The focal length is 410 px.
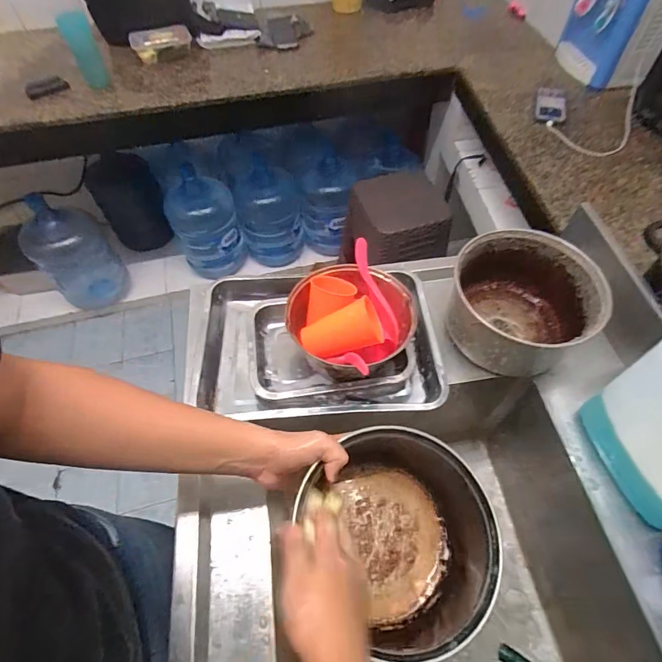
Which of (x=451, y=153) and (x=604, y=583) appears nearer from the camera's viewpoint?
(x=604, y=583)

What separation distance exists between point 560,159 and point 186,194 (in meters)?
1.348

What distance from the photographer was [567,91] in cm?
110.9

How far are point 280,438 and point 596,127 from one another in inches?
43.80

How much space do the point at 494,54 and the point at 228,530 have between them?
1501 millimetres

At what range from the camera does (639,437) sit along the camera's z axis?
1.668 ft

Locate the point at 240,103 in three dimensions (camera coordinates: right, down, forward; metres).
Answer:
(-0.277, -0.698, 1.250)

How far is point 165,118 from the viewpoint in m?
1.178

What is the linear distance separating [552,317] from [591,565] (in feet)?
1.597

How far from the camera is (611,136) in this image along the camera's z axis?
979 mm

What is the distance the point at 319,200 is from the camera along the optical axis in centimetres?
170.4

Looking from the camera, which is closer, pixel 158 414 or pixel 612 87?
pixel 158 414

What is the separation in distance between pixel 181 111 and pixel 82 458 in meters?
1.084

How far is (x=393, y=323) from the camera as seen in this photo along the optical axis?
26.94 inches

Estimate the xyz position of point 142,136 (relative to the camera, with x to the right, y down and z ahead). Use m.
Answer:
(-0.548, -0.568, 1.201)

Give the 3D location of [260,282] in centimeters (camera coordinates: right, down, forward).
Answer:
(-13.2, -9.2, 76.6)

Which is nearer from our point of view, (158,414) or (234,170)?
(158,414)

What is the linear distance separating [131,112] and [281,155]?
0.509m

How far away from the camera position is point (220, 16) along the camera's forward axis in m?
1.469

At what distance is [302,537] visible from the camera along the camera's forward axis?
42.0 cm

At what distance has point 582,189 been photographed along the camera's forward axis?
0.882 m

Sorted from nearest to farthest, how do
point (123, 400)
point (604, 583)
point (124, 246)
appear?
point (123, 400) → point (604, 583) → point (124, 246)

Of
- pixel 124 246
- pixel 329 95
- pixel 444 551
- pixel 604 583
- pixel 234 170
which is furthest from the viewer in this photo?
pixel 124 246
